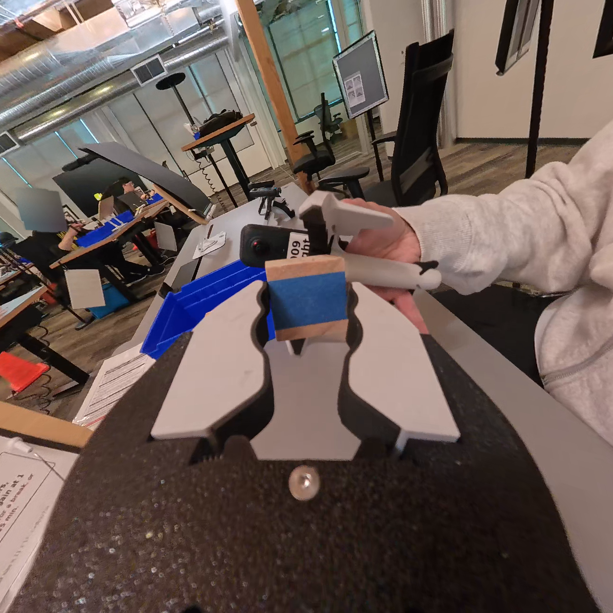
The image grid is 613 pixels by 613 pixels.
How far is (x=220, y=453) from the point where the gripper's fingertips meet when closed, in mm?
94

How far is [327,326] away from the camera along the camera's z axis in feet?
0.441

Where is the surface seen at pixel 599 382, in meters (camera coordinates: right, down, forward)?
(0.283, 0.074, 0.249)

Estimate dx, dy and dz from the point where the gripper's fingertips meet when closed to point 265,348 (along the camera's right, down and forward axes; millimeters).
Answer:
(-78, 90, 347)

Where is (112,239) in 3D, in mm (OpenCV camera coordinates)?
(-1990, -690, 2639)

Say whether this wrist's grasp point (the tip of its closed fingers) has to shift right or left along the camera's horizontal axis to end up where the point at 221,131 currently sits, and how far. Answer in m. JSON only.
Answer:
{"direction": "left", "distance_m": 0.780}

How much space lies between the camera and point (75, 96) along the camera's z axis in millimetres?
4729

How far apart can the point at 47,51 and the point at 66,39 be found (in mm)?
311

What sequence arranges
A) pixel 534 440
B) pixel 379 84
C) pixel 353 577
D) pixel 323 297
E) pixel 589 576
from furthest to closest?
pixel 379 84
pixel 534 440
pixel 589 576
pixel 323 297
pixel 353 577

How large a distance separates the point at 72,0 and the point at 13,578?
5.303 m

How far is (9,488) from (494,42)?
3.874 m

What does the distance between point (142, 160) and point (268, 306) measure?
1.345 metres

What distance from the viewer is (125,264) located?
3.415 metres

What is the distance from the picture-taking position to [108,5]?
3747mm

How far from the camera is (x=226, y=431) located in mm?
64

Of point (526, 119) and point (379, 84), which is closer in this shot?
point (379, 84)

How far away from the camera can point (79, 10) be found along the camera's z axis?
3.605 metres

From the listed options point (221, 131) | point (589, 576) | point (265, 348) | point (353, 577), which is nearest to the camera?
point (353, 577)

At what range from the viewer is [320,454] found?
0.308m

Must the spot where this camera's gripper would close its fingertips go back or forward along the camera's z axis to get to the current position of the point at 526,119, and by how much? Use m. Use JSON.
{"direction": "forward", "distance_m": 2.233}

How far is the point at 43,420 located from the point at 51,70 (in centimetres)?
617.8

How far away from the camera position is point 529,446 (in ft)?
0.796

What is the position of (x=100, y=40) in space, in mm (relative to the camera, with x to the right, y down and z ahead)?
(-3006, -3883, 3758)

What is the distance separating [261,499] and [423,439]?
0.039 m

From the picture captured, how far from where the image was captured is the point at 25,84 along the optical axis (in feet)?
12.634

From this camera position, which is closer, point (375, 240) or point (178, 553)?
point (178, 553)

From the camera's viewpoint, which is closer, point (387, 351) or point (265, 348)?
point (387, 351)
